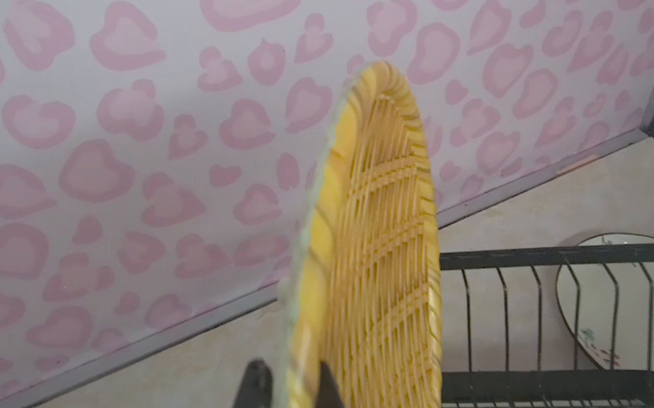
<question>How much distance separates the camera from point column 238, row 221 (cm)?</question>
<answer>58.2 cm.</answer>
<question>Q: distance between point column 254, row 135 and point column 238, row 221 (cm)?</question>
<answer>11.6 cm.</answer>
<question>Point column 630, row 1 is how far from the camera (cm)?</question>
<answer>62.0 cm.</answer>
